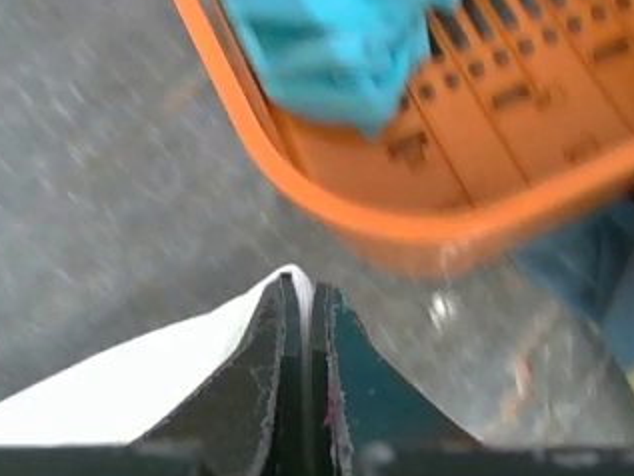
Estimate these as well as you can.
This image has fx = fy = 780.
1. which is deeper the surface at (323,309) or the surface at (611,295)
The surface at (611,295)
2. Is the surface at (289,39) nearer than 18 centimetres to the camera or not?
No
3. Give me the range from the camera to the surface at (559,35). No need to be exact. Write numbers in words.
Forty-four centimetres
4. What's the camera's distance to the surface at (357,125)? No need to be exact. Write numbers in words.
Forty-three centimetres
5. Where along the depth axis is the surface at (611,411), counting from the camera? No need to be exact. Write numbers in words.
Forty-one centimetres
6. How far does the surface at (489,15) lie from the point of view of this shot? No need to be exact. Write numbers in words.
Forty-five centimetres
